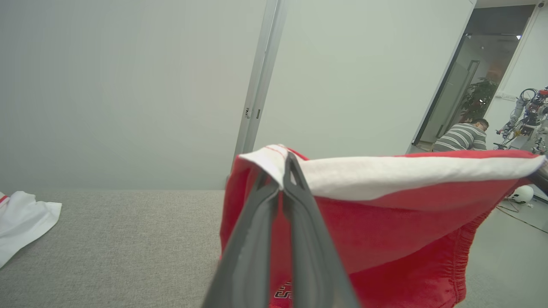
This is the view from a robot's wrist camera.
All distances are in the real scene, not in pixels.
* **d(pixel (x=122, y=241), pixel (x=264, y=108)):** 553mm
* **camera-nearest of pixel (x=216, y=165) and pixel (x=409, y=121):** pixel (x=216, y=165)
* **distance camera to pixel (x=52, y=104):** 479mm
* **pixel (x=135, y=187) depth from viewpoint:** 643mm
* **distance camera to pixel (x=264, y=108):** 721mm
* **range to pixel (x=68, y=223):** 264mm
